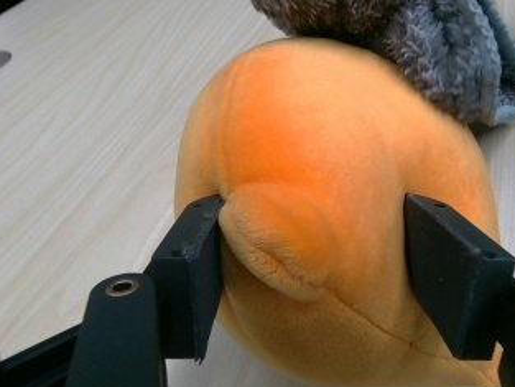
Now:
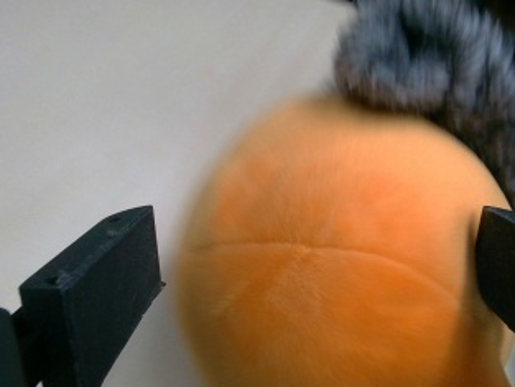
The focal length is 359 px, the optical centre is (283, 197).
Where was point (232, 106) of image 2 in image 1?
hidden
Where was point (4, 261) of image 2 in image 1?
[92, 272]
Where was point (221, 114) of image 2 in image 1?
hidden
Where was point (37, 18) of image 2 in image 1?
[95, 65]
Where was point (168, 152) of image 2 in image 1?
hidden
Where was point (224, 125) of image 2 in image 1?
hidden
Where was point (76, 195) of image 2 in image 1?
[143, 207]
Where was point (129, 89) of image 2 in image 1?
[176, 106]
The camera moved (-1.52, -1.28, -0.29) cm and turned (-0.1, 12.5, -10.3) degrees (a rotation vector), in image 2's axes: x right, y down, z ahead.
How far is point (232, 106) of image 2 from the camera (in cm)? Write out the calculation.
Same point in image 1: hidden, so can't triangulate
Estimated depth ≈ 26.7 cm
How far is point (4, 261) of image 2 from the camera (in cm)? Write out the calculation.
Same point in image 1: (92, 272)
Lens distortion: small
Without the rotation = (92, 272) rotated by (0.1, -12.5, 10.3) degrees = (-36, 235)
Parallax in x = -36 - 4 = -40 px
Pixels from centre = -36 - 283 = -319 px
Depth = (focal length × move right - pixels from centre × move ahead) / parallax = (359 × (-1.52) - (-319) × (-0.29)) / (-40) = (-545.68 - 92.51) / (-40) = -638.19 / (-40) = 16.0 cm
